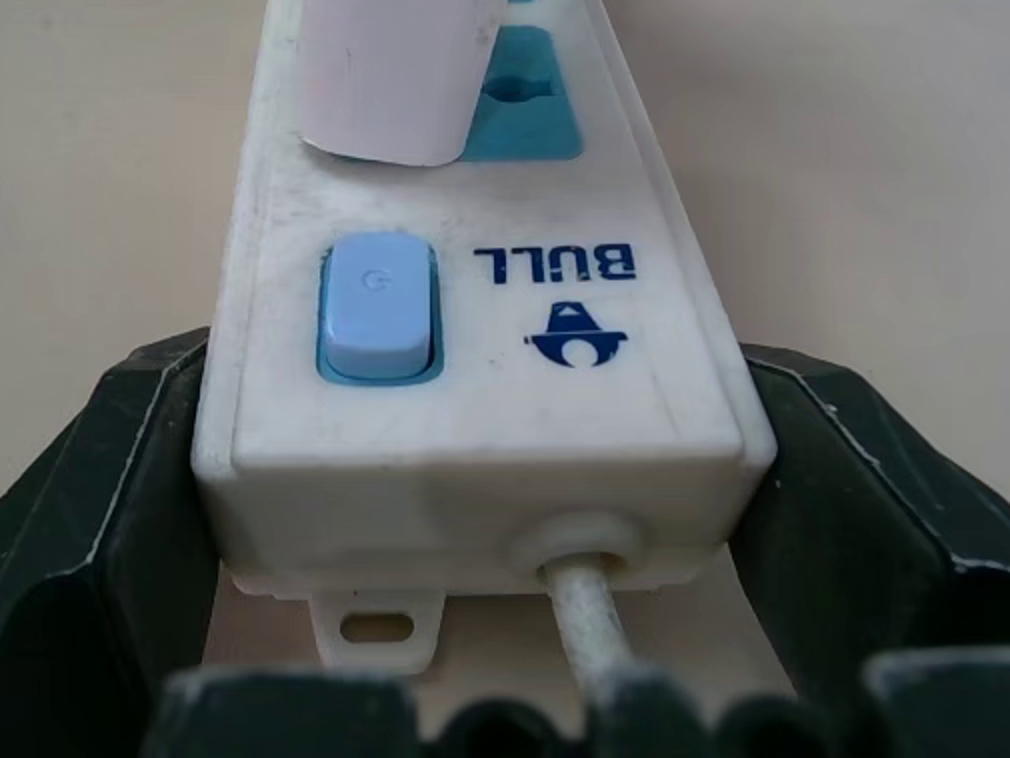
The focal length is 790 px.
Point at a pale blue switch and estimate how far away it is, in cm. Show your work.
Location: (375, 321)
Edge pixels: (323, 306), (431, 306)
Size in pixels = 431 - 323 = 108 px
Actual size ≈ 1.1 cm
Distance = focal length × actual size / size in pixels = 790 × 1.1 / 108 = 8.0 cm
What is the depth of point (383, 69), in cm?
9.0
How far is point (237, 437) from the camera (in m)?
0.072
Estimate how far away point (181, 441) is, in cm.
7.4
